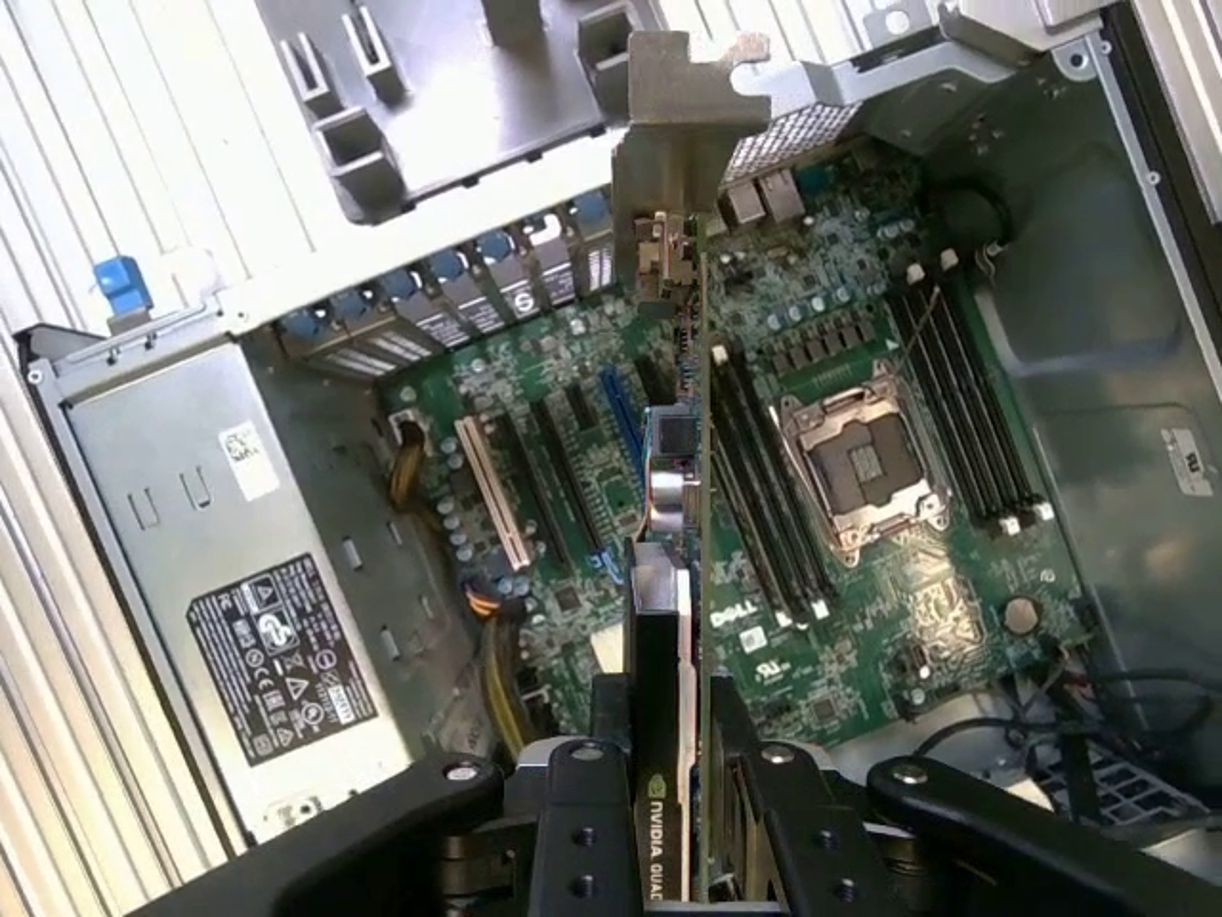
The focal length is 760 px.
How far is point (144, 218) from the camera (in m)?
0.425
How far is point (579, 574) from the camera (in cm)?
41.7
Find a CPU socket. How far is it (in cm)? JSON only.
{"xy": [860, 449], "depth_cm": 41.8}
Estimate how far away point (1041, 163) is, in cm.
32.7
